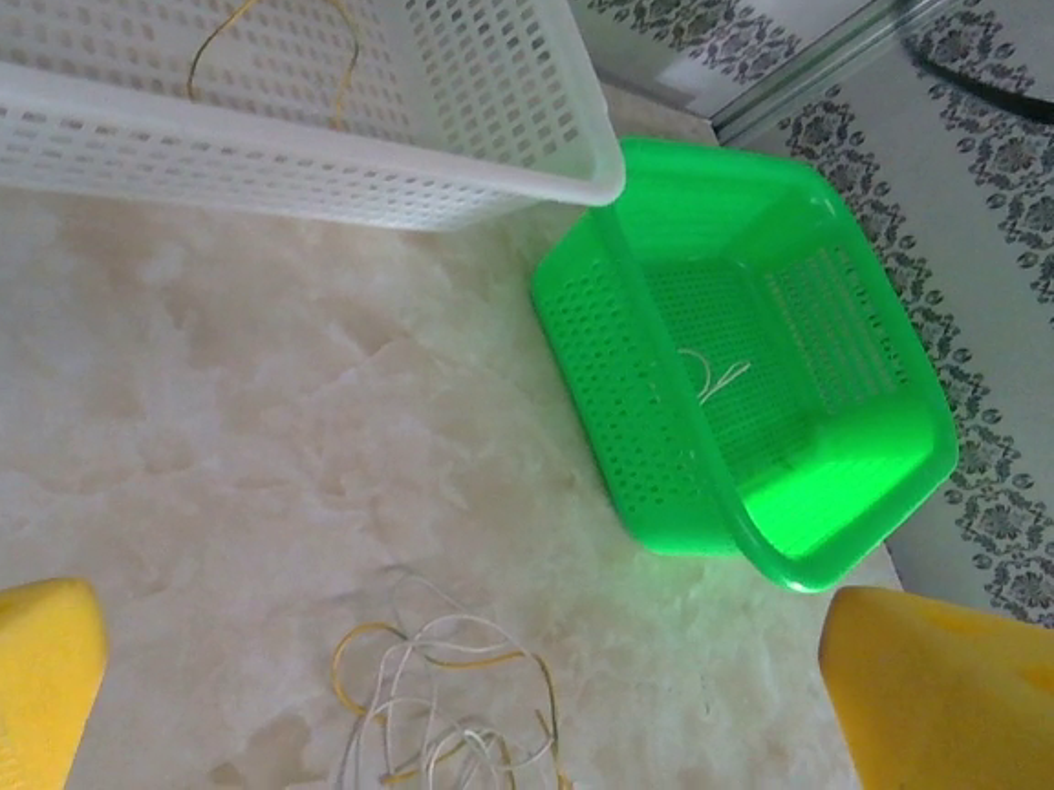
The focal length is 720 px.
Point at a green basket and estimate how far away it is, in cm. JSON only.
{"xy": [731, 258], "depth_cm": 64.1}
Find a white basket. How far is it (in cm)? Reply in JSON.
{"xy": [43, 35], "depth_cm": 31.1}
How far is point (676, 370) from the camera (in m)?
0.350
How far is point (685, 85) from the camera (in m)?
0.745
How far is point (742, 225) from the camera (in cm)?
60.9
